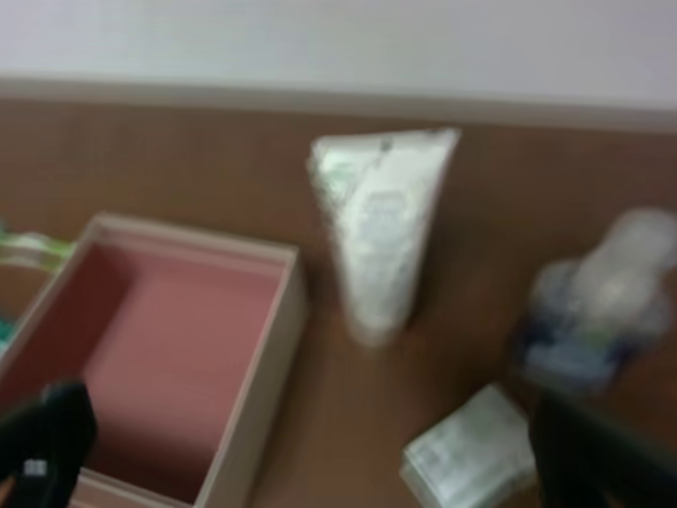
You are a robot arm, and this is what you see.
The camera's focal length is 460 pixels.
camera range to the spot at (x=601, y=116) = 546 mm
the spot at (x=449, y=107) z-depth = 577 mm
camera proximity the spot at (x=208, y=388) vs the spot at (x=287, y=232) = the spot at (x=208, y=388)
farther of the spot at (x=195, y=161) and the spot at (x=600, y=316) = the spot at (x=195, y=161)
